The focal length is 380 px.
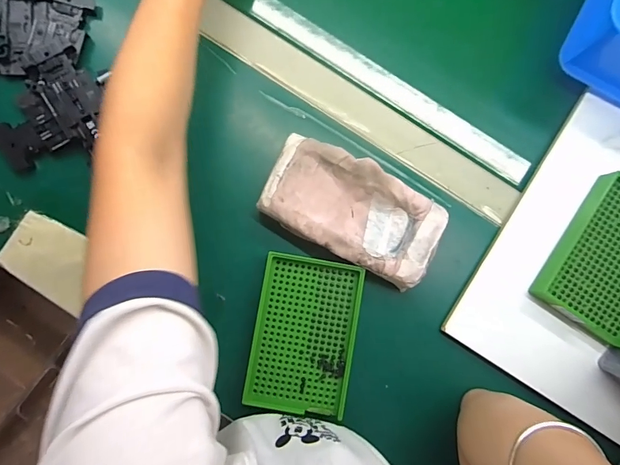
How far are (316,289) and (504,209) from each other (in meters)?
0.205

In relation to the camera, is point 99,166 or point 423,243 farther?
point 423,243

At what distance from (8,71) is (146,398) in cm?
38.0

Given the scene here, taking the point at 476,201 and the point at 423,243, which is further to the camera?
the point at 476,201

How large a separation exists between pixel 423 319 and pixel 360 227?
0.354 ft

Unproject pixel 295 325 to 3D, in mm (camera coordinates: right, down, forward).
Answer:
(-13, 87, 353)

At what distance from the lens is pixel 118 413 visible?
167 mm

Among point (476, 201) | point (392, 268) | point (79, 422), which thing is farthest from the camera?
point (476, 201)

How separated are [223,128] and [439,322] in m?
0.283

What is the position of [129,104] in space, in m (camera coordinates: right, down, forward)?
(-0.122, -0.086, 0.255)

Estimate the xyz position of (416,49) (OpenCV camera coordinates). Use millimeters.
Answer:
(148, -255, 529)

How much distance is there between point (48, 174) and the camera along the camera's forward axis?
378mm

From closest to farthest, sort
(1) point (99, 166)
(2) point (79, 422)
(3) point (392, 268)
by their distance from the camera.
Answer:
(2) point (79, 422) → (1) point (99, 166) → (3) point (392, 268)

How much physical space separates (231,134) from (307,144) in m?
0.082

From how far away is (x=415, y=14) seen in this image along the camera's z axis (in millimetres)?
505

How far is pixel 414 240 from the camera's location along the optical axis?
0.342 meters

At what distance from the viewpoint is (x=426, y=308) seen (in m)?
0.369

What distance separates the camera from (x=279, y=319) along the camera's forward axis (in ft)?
1.159

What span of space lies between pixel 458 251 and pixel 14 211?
436 millimetres

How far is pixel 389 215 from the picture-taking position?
1.178ft

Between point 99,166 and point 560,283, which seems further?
point 560,283

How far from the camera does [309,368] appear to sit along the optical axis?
35.0 cm

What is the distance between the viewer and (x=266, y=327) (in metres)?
0.351
